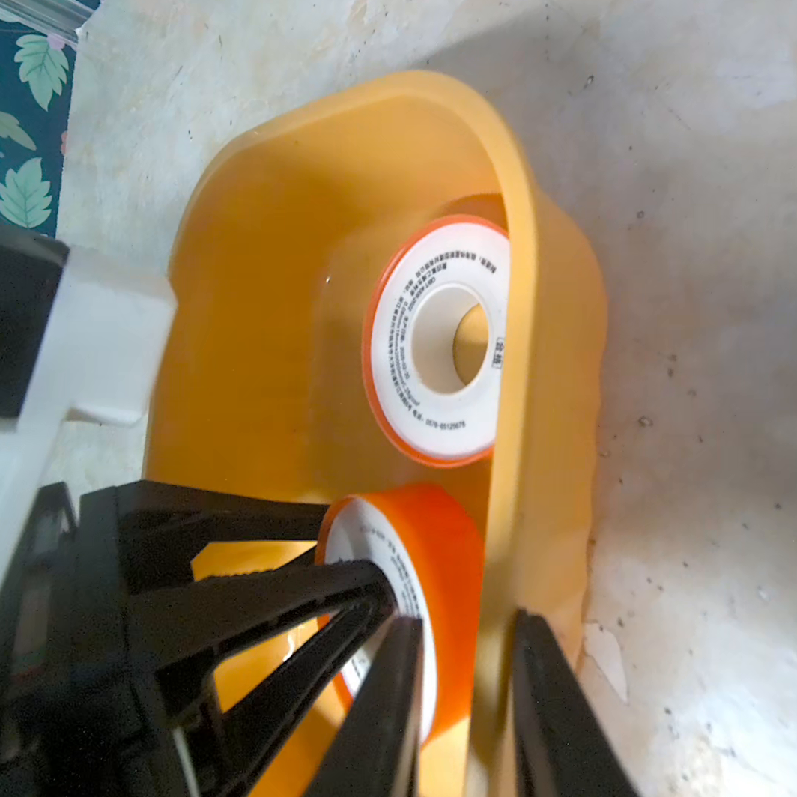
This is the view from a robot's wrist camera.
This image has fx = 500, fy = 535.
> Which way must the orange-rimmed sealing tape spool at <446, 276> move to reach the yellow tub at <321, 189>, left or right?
Left
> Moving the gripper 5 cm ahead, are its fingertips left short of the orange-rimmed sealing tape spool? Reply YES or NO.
YES
